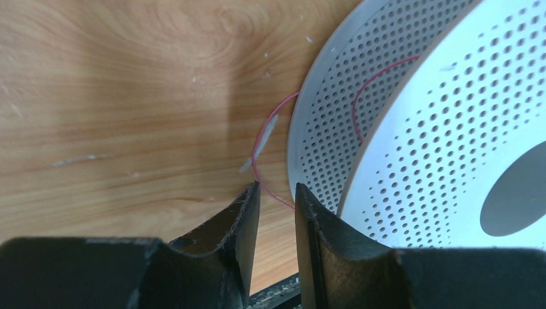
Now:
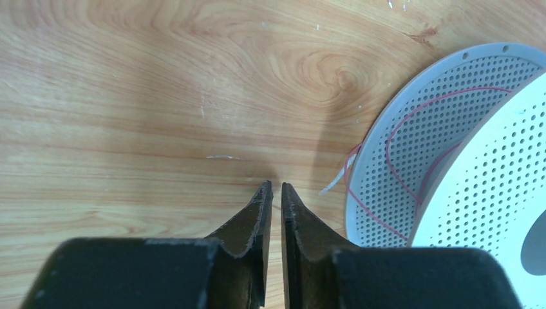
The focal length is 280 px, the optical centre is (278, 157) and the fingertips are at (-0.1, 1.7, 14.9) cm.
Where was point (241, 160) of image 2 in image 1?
[111, 157]
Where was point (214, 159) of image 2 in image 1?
[66, 165]
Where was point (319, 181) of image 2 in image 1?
[237, 157]
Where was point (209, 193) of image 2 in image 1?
[79, 206]
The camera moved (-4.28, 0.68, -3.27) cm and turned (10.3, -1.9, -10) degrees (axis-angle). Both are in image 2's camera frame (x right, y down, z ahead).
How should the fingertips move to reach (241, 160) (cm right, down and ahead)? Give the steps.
Match in image 1: (111, 157)
Lens distortion: small
Without the rotation = (111, 157) rotated by (-10.3, 1.9, 10) degrees = (120, 179)
Disparity in x = 120 - 241 = -121 px
Pixels from centre = 120 - 278 = -158 px
Depth = (focal length × move right - pixels from centre × move ahead) / disparity = (280 × (-4.28) - (-158) × (-3.27)) / (-121) = (-1198.4 - 516.66) / (-121) = -1715.06 / (-121) = 14.2 cm
Right of the camera = (x - centre x) × depth / focal length = (241 - 278) × 14.2 / 280 = -1.9 cm
Down from the camera = (y - centre y) × depth / focal length = (160 - 157) × 14.2 / 280 = 0.2 cm
From the fingertips = (right, down, depth) - fingertips = (-1.9, 0.2, 14.2) - (-0.1, 1.7, 14.9) = (-1.8, -1.5, -0.7) cm
Between the fingers? maybe
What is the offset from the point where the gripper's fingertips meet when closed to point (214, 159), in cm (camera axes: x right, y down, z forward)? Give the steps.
Match in image 1: (66, 165)
Lens distortion: small
Without the rotation = (66, 165) rotated by (-10.3, 1.9, 10) degrees = (76, 179)
Disparity in x = 76 - 214 = -138 px
Pixels from centre = 76 - 278 = -202 px
Depth = (focal length × move right - pixels from centre × move ahead) / disparity = (280 × (-4.28) - (-202) × (-3.27)) / (-138) = (-1198.4 - 660.54) / (-138) = -1858.94 / (-138) = 13.5 cm
Right of the camera = (x - centre x) × depth / focal length = (214 - 278) × 13.5 / 280 = -3.1 cm
Down from the camera = (y - centre y) × depth / focal length = (159 - 157) × 13.5 / 280 = 0.1 cm
From the fingertips = (right, down, depth) - fingertips = (-3.1, 0.1, 13.5) - (-0.1, 1.7, 14.9) = (-3.0, -1.6, -1.4) cm
Between the fingers? no
